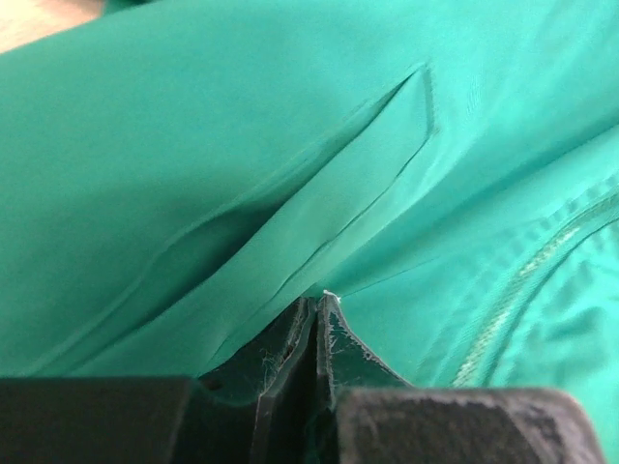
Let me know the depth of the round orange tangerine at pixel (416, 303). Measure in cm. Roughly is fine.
The camera can't see the round orange tangerine from here.
i need the depth for the pocket welt at pixel (347, 185)
Measure in cm. Roughly is fine.
roughly 15 cm
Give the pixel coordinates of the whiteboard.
This image doesn't seem to have a whiteboard in it.
